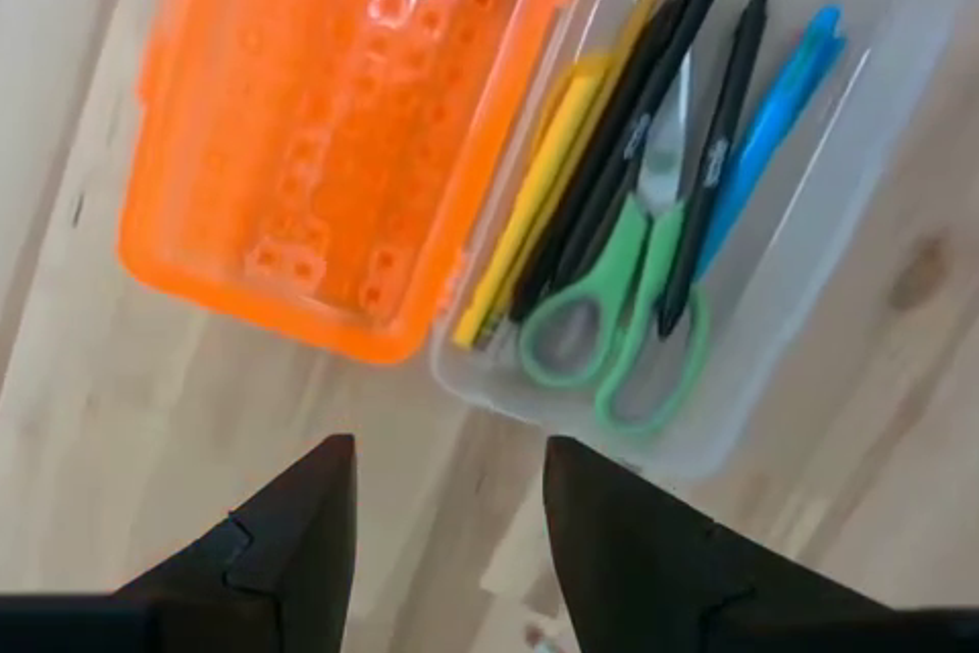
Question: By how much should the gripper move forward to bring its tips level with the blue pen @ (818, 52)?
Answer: 18.7 cm in the pointing direction.

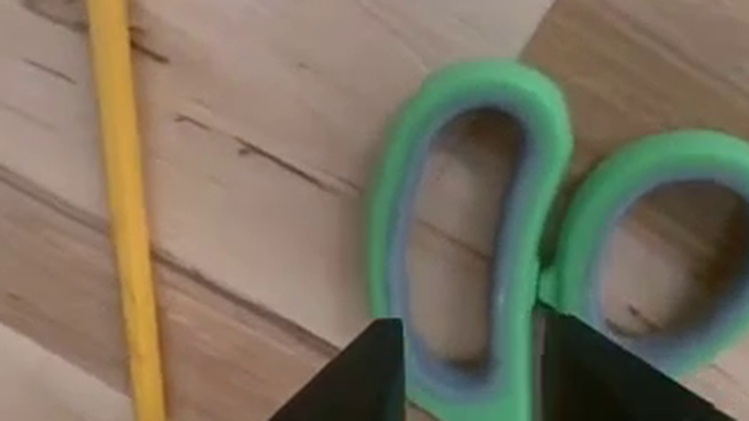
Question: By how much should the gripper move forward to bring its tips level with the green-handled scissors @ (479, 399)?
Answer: 3.4 cm in the pointing direction.

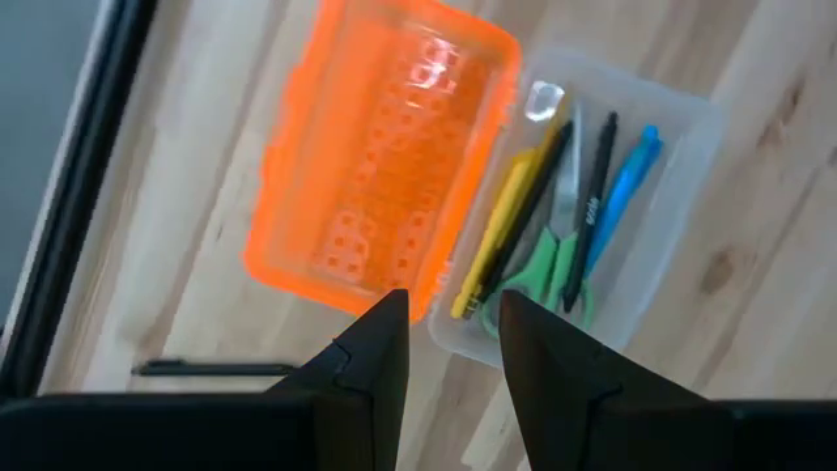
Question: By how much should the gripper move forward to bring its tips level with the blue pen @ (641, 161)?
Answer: 19.6 cm in the pointing direction.

